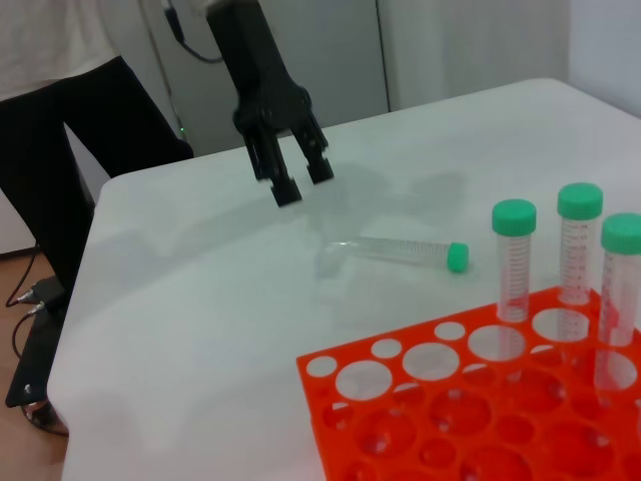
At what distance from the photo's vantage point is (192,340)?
1.530ft

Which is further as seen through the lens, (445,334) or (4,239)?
(4,239)

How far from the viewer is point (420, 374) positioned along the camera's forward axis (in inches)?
13.66

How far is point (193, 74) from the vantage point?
1.847 metres

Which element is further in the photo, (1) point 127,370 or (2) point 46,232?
(2) point 46,232

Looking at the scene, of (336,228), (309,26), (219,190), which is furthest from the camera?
(309,26)

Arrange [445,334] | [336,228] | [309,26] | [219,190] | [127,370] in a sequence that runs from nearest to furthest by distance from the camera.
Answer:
[445,334]
[127,370]
[336,228]
[219,190]
[309,26]

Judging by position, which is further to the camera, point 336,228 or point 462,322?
point 336,228

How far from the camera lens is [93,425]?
0.406 m

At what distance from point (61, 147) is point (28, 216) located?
0.617ft

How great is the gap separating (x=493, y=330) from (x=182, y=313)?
0.263 m

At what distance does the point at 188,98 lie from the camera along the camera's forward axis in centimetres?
188.2

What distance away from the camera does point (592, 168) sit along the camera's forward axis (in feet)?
1.976

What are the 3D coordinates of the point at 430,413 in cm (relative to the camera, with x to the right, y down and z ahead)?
(5.2, 8.6, 30.7)

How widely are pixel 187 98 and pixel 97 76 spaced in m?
0.530

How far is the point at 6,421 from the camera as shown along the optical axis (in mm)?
1618

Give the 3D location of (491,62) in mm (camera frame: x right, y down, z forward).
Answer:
(321, -351, 1194)

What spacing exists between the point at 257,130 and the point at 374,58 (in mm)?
1445

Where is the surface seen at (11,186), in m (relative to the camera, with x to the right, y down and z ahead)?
(-0.711, -0.125, 1.380)

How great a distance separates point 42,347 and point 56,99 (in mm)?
758

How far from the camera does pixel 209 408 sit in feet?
1.321

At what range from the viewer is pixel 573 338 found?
0.334 metres

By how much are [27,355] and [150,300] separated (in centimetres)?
141.6
